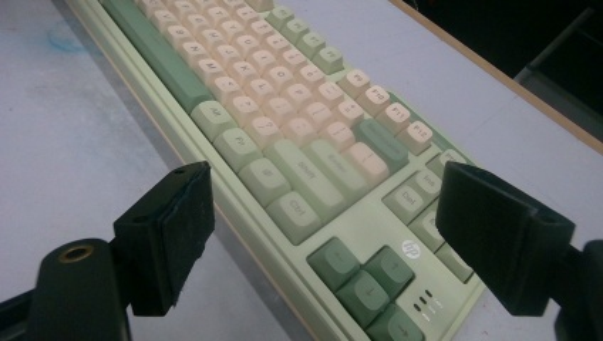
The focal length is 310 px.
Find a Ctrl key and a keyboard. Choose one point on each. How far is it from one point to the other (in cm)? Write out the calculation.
Ctrl key: pixel (293, 216), depth: about 14.2 cm
Keyboard: pixel (324, 154), depth: about 17.0 cm
Difference across the image: about 3.4 cm
Depth difference = 17.0 - 14.2 = 2.8 cm
Total distance = sqrt(difference across the image^2 + depth difference^2) = sqrt(3.4^2 + 2.8^2) = 4.4 cm
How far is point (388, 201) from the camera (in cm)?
16.7
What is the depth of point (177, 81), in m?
0.175
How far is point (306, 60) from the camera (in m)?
0.215
